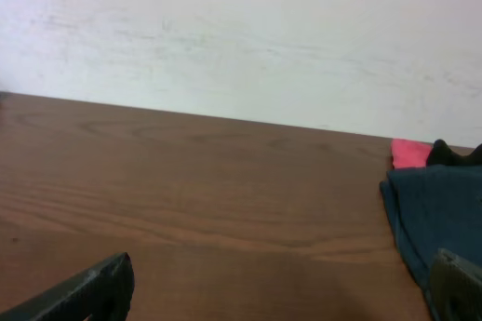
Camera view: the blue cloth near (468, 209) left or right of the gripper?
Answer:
right
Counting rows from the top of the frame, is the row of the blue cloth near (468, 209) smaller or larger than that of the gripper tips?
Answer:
smaller
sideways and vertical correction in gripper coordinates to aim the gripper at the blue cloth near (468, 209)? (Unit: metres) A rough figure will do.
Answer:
right 0.22 metres / down 0.12 metres
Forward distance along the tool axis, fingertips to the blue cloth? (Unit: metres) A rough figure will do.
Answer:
about 0.23 metres
